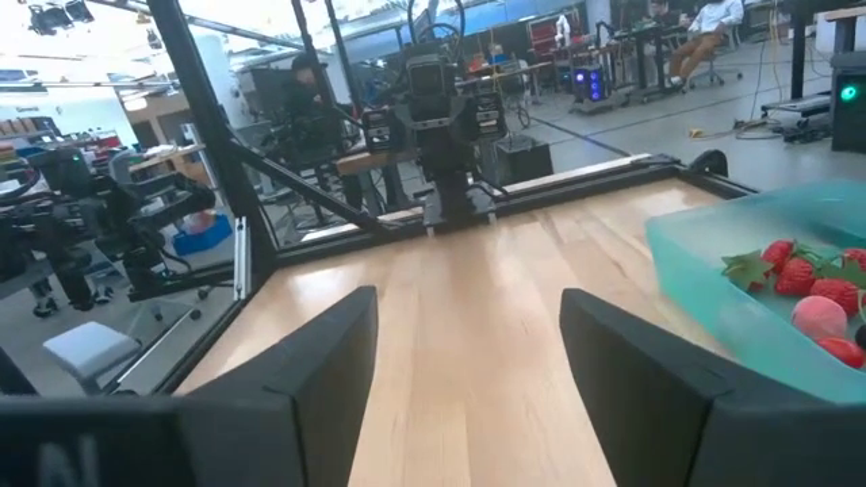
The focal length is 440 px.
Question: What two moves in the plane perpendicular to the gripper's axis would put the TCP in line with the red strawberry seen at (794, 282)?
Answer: 29 cm right; 10 cm down

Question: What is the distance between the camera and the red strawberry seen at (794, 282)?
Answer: 37 cm

